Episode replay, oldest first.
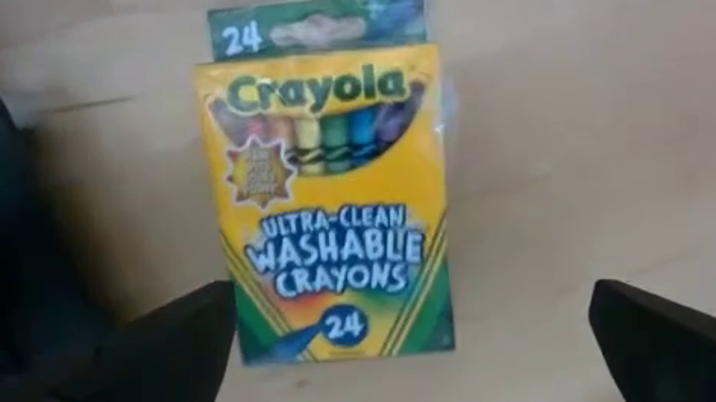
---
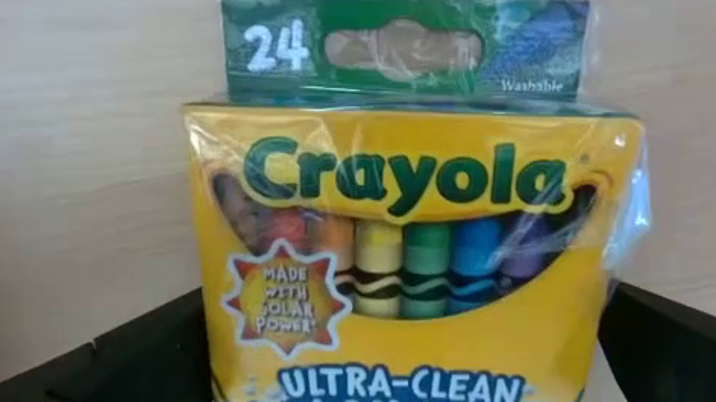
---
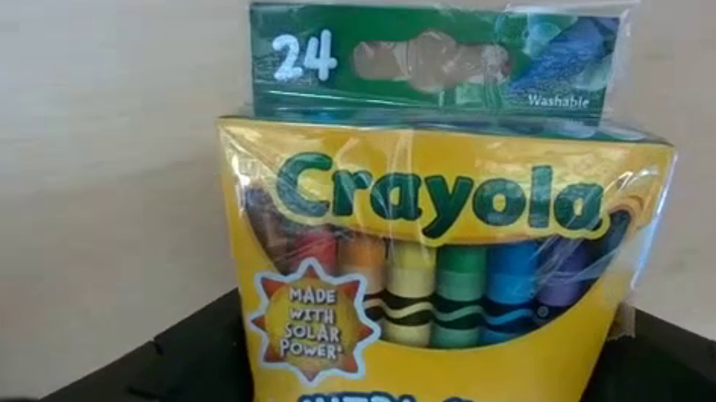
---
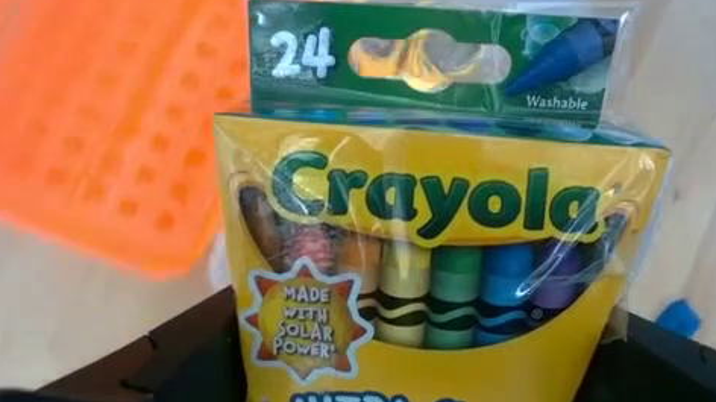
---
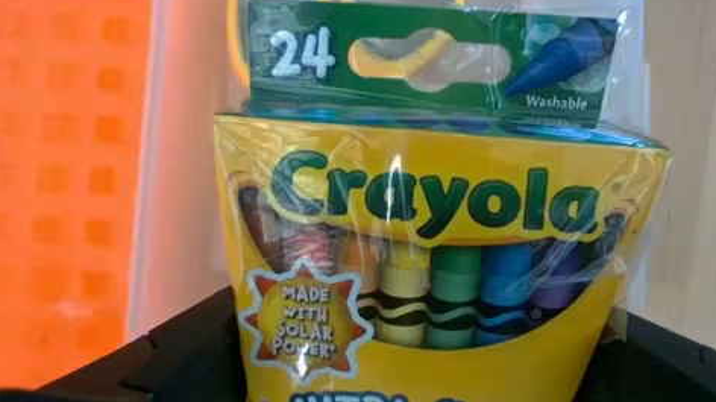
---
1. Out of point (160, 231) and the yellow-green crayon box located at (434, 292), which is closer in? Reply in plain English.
The yellow-green crayon box located at (434, 292) is the nearer one.
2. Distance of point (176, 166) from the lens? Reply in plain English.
Around 13.1cm.
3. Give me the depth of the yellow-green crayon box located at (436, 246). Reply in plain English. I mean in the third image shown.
The camera is 7.1cm from the yellow-green crayon box located at (436, 246).
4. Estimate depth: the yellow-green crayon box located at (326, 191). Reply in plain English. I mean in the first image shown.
Estimated at 14.2cm.
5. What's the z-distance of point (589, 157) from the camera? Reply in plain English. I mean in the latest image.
6.9cm or so.
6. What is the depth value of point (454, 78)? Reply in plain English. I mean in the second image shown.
Maybe 9.2cm.
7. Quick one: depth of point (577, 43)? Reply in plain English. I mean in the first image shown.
I'd say 16.3cm.
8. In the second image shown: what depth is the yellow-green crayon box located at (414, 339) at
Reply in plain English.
It's about 7.9cm away.
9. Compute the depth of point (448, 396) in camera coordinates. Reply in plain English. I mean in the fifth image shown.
Roughly 7.7cm from the viewpoint.
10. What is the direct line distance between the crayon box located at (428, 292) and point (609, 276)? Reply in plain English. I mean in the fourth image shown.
Close to 2.8cm.
